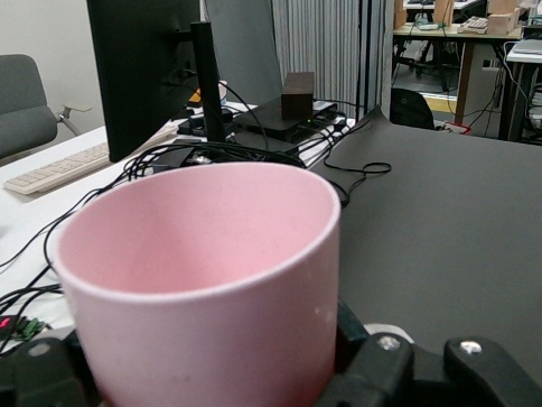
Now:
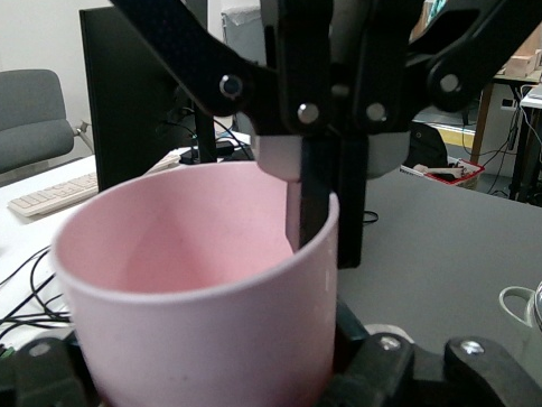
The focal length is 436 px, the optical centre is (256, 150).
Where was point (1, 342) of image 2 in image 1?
[23, 315]
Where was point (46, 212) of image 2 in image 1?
[46, 189]
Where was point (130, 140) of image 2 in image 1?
[137, 100]
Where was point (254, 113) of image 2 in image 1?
moved
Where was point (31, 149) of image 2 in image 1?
[14, 138]
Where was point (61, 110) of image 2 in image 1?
[40, 96]
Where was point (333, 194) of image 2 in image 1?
moved
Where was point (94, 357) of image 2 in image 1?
on the gripper
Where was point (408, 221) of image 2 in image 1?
[421, 168]
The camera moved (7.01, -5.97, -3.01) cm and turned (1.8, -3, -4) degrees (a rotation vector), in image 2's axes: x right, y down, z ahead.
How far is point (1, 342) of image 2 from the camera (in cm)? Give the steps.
In image 1: (23, 315)
Lens distortion: small
With the camera's turn undone = (23, 315) rotated by (-1.8, 3, 4) degrees = (38, 310)
Shift in x = 38 - 1 = 37 px
Pixels from centre = 38 - 256 = -218 px
Depth = (focal length × move right - pixels from centre × move ahead) / shift = (436 × 7.01 - (-218) × (-3.01)) / 37 = (3056.36 - 656.18) / 37 = 2400.18 / 37 = 64.9 cm
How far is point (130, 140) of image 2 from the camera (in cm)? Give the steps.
In image 1: (137, 100)
Lens distortion: small
With the camera's turn undone = (137, 100) rotated by (-1.8, 3, 4) degrees = (165, 107)
Shift in x = 165 - 130 = 35 px
Pixels from centre = 165 - 256 = -91 px
Depth = (focal length × move right - pixels from centre × move ahead) / shift = (436 × 7.01 - (-91) × (-3.01)) / 35 = (3056.36 - 273.91) / 35 = 2782.45 / 35 = 79.5 cm
